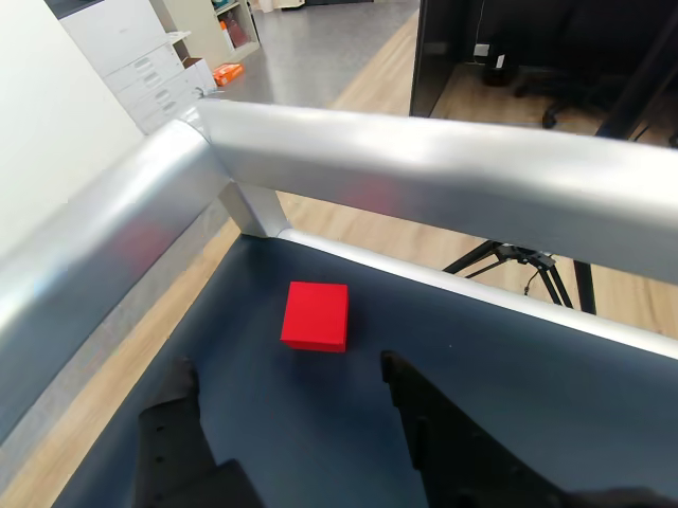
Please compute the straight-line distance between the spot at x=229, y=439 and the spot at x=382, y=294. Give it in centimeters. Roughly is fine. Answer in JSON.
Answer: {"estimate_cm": 15}
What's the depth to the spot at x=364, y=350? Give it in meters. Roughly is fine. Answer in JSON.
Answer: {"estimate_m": 0.19}
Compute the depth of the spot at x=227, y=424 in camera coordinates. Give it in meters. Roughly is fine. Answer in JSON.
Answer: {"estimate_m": 0.18}
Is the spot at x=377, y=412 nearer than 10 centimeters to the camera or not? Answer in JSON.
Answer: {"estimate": false}
